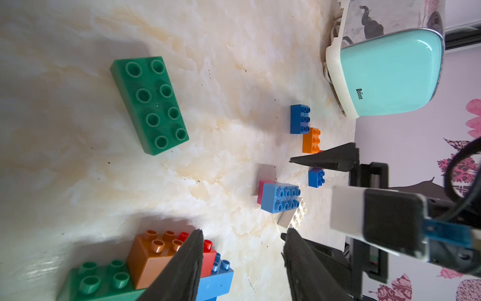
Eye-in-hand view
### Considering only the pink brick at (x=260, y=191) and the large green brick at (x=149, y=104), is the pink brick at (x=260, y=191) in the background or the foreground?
the background

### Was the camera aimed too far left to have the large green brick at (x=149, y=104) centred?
no

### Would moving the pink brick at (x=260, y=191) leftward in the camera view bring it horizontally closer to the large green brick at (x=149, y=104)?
yes

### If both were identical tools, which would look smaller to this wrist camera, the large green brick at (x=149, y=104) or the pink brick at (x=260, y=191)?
the pink brick

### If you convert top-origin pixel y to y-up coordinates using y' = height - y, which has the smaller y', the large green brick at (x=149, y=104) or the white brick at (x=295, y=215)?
the white brick

